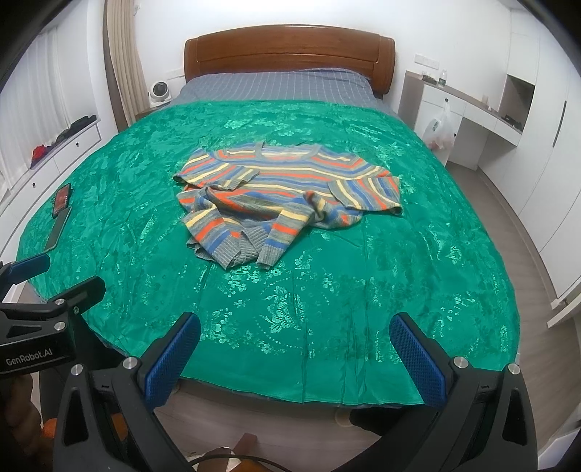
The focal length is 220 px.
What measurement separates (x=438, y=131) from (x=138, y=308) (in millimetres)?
2004

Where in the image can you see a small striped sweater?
[287, 196]

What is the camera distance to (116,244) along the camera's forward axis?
13.41 inches

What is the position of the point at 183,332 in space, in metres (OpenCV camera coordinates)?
(-0.051, 0.040, 0.092)

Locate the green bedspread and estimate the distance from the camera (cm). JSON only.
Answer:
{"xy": [418, 254], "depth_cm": 34.0}

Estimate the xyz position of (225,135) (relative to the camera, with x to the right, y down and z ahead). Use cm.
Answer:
(-22.4, -37.2, 65.9)

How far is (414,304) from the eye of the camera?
0.927ft

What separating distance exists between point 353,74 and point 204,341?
1920 millimetres

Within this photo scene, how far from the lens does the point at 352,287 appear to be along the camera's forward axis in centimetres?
30.3

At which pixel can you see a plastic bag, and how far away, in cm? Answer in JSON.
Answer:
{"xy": [441, 125], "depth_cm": 128.0}

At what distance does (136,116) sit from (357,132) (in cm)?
233.0

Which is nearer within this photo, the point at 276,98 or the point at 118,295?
the point at 118,295

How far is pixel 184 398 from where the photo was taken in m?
0.589

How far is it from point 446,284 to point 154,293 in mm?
459

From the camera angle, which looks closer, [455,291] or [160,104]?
[455,291]

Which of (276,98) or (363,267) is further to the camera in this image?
(276,98)

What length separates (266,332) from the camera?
26.8cm

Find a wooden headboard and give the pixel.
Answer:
[291, 47]

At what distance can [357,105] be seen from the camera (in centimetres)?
104.6

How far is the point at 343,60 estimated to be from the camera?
1.337m

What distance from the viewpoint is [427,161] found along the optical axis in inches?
22.39
